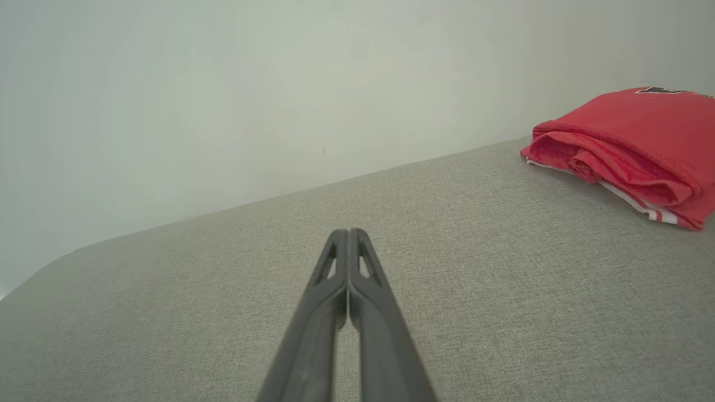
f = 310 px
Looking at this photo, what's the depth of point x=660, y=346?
156 millimeters
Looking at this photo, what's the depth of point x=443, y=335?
192 millimeters
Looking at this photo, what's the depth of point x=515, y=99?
597 millimeters
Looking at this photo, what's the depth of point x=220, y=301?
276 millimeters
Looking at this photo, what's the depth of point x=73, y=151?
662 millimeters
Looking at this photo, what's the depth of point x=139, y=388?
215 millimeters
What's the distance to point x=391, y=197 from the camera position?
372 millimeters
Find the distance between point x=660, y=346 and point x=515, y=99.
533 millimeters
